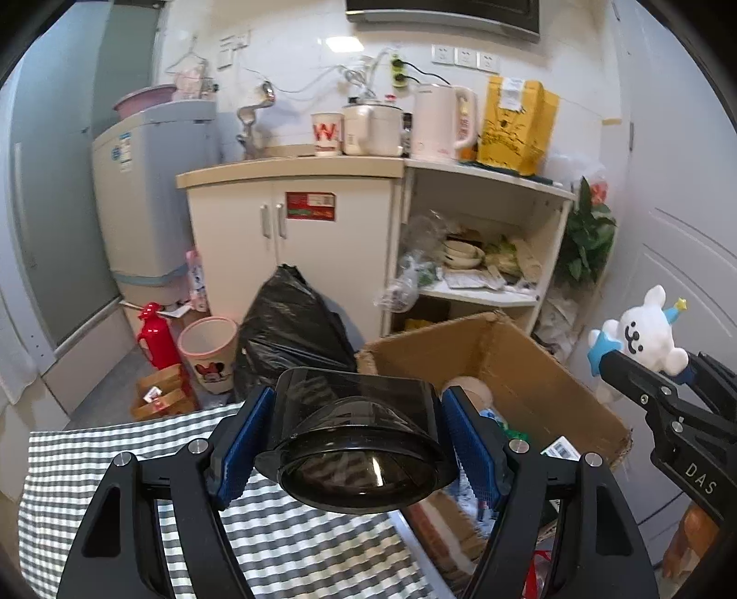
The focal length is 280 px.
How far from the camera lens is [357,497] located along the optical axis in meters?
0.102

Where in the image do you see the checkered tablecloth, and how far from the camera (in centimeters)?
(295, 543), 21.1 centimeters

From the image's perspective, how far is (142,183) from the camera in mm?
669

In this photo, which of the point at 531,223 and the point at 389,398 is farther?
the point at 531,223

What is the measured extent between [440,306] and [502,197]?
1.727 feet

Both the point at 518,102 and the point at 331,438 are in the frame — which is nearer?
the point at 331,438

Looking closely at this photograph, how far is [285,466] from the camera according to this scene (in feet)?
0.283

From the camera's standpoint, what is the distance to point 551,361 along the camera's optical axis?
30.1cm

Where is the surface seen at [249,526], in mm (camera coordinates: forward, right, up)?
(219, -112, -218)

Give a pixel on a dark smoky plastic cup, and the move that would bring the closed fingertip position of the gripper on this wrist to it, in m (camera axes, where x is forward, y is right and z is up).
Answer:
[357, 442], offset (-0.051, 0.000, -0.003)

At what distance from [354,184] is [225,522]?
723 millimetres

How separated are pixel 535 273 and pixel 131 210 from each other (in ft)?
4.580

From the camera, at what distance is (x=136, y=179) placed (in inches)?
26.09

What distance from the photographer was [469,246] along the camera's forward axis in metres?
0.935

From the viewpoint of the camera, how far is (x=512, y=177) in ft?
1.858

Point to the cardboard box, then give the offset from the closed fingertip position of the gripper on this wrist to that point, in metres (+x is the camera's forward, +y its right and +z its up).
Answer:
(542, 369), offset (0.185, 0.246, -0.035)

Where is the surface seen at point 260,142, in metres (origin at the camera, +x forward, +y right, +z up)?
(1.020, -0.421, 0.760)

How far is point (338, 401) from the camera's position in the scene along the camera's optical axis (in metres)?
0.096

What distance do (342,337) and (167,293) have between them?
0.727 metres
